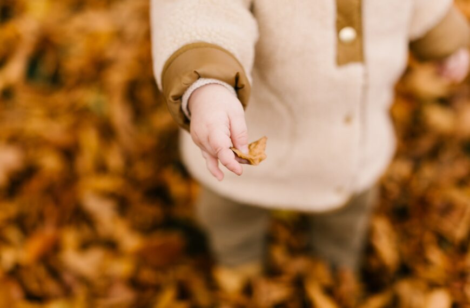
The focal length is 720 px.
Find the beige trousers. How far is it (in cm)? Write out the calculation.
Pixel: (253, 223)
Endpoints: (199, 222), (366, 232)
Span in pixels = sqrt((366 - 199)^2 + (232 - 222)^2) = 167 px
Physical span ≈ 24.6 cm
Distance = focal length * physical span / span in pixels = 720 * 24.6 / 167 = 106.1 cm
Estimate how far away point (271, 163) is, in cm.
86.4
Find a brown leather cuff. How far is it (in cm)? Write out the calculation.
Pixel: (198, 68)
Endpoints: (161, 85), (240, 64)
Span in pixels = sqrt((240 - 161)^2 + (85 - 64)^2) = 82 px
Physical span ≈ 7.8 cm
Distance = focal length * physical span / span in pixels = 720 * 7.8 / 82 = 68.5 cm
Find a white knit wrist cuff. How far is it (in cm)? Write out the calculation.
Pixel: (197, 86)
Endpoints: (181, 102), (226, 82)
Span in pixels = sqrt((226 - 181)^2 + (102 - 82)^2) = 49 px
Physical span ≈ 4.7 cm
Distance = focal length * physical span / span in pixels = 720 * 4.7 / 49 = 69.1 cm
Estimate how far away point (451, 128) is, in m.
1.20
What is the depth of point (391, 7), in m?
0.79
